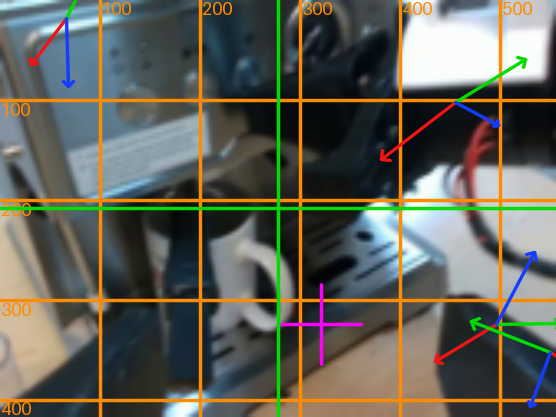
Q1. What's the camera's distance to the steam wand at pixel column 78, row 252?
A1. 36.1 centimetres, roughly.

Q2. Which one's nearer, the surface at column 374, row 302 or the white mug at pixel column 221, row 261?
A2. The white mug at pixel column 221, row 261 is nearer the lens.

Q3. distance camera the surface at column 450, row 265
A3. 55.7 centimetres.

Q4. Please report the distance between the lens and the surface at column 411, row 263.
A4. Around 47.3 centimetres.

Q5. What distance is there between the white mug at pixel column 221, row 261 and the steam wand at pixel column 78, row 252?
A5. 9.7 centimetres

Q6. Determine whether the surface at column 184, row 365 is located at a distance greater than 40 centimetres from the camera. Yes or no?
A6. No.

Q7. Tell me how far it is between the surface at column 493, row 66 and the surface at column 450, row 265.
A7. Just about 40.5 centimetres.

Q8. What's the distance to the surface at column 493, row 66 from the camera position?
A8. Roughly 17.8 centimetres from the viewpoint.

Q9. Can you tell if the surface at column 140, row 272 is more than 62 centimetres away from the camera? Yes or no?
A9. No.

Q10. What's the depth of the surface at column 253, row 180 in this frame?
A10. That's 45.4 centimetres.

